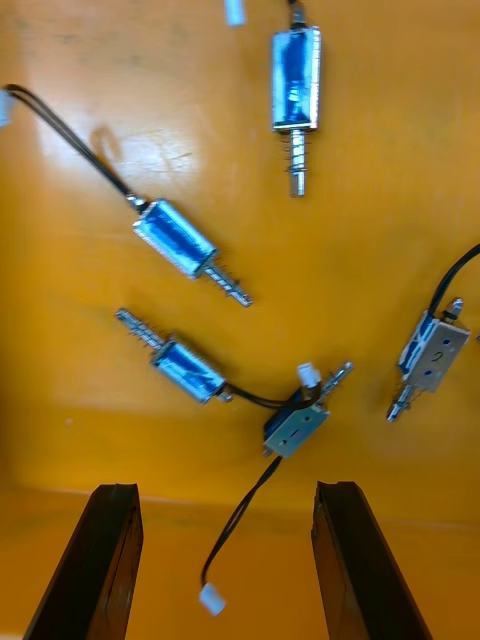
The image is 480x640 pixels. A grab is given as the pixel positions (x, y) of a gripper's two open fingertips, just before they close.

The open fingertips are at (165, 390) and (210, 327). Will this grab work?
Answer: Yes

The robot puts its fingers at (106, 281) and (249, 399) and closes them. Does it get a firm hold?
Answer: Yes

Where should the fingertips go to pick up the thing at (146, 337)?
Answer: [[150, 378], [202, 319]]

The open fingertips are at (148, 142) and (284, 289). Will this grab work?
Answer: No

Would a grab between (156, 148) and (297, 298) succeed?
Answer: No

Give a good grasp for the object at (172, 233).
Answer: [[174, 287], [236, 221]]

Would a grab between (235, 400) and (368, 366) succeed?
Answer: No

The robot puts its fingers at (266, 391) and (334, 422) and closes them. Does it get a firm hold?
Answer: Yes

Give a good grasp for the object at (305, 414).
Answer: [[275, 377], [318, 451]]

